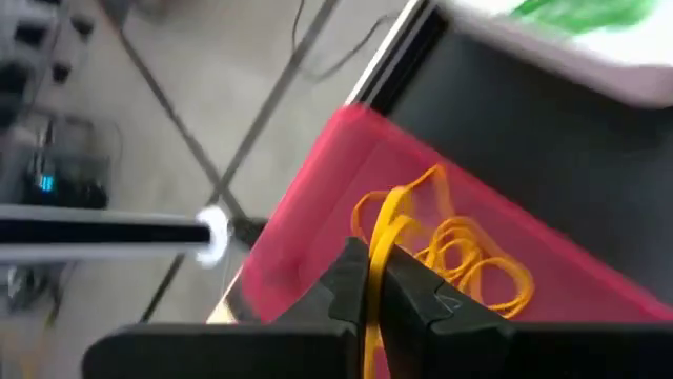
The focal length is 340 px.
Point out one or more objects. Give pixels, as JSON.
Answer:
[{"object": "yellow rubber band", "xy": [391, 215]}]

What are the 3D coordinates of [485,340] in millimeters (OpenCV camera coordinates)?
(17, 17, 40)

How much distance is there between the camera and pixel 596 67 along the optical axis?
194mm

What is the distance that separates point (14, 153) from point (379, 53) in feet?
9.693

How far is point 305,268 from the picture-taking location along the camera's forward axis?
33.9 cm

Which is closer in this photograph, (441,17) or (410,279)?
(410,279)

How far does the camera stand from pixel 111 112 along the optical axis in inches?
108.17

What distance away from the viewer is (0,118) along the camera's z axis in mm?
2559

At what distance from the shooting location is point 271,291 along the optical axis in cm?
30.3

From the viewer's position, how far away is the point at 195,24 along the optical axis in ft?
7.143

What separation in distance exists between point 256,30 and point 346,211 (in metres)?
1.789

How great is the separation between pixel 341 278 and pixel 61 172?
10.516 ft

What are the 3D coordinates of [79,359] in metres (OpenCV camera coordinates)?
(-1.981, 1.268, 2.566)

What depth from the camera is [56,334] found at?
9.445 ft

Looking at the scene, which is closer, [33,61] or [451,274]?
[451,274]

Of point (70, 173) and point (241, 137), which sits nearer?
point (241, 137)

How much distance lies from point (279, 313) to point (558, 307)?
0.678 ft

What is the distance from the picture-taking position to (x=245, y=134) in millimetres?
1754
